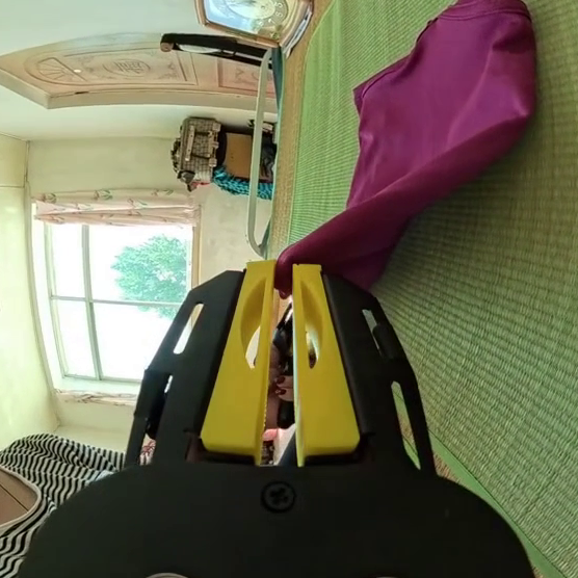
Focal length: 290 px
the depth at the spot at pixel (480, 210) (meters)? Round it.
0.2
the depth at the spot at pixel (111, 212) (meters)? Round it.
2.8
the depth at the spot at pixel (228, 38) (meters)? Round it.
1.0
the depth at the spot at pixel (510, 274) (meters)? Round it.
0.2
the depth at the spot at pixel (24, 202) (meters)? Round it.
2.5
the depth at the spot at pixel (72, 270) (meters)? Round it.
3.1
